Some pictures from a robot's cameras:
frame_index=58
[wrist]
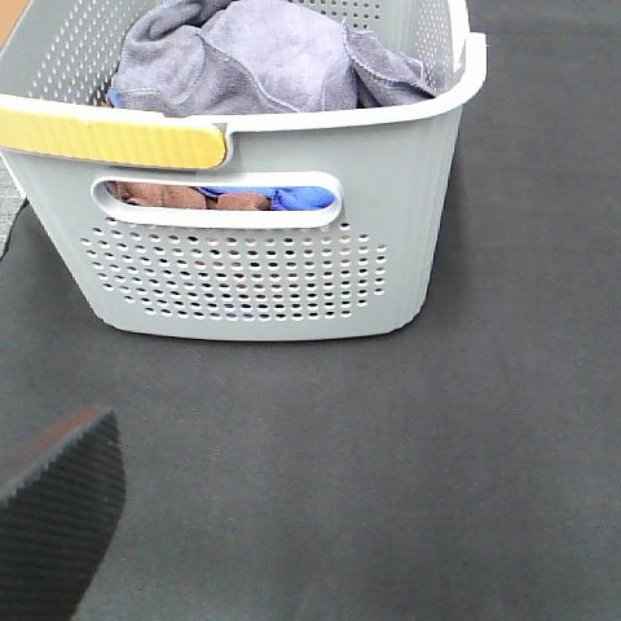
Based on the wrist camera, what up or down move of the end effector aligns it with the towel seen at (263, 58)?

Up: 5.8 cm

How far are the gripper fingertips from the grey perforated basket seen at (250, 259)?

~24.7 cm

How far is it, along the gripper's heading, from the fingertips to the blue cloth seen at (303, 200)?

~31.7 cm

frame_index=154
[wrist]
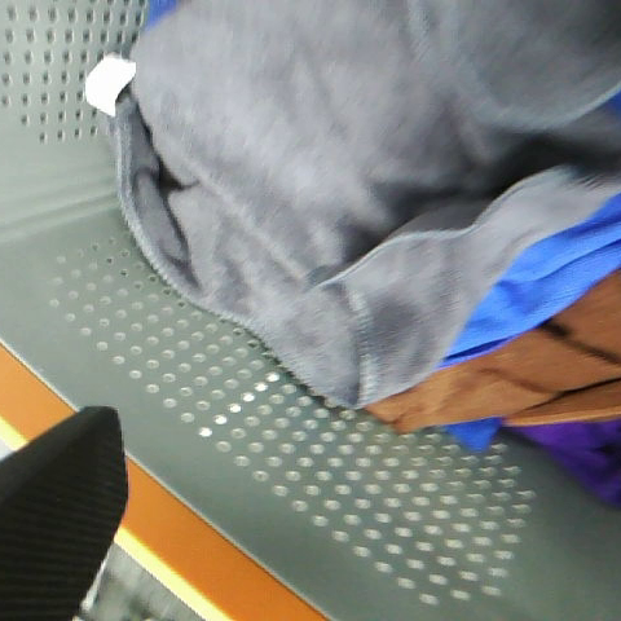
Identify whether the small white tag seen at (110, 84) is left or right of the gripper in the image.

Left

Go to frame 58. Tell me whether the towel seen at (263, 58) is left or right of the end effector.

Left

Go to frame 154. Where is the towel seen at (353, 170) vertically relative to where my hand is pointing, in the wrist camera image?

Up: 2.2 cm

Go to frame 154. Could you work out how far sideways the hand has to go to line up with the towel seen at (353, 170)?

Left: 0.6 cm

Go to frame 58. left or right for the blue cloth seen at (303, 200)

Left

